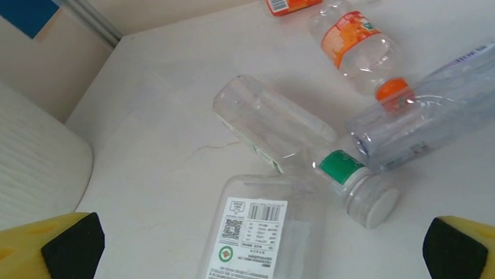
[request] To push the orange-cap bottle @ (357, 50) aside, should the gripper travel along the left or right part of the frame?
[reply] Right.
[request] Explaining to a person looking back at the camera: is the orange-cap bottle @ (357, 50) on their left or right relative to the white-label bottle @ (256, 257)?
[reply] Left.
[request] To put the blue bottle @ (445, 109) on the opposite side of the green-label bottle @ (294, 138) in the camera's view, should it be moved left or right?
[reply] Left.
[request] With image rows numbered from the top starting at zero, is the row number of the green-label bottle @ (294, 138) larger than that of the orange-cap bottle @ (357, 50)?
[reply] Yes.
[request] Scanning upward from the bottom edge of the image, which of the blue bottle @ (445, 109) or the white-label bottle @ (256, 257) do you hit last?
[reply] The blue bottle.
[request] If you numbered the blue bottle @ (445, 109) and the green-label bottle @ (294, 138) from right to left, which would get number 1: the blue bottle @ (445, 109) or the green-label bottle @ (294, 138)?
[reply] The blue bottle.
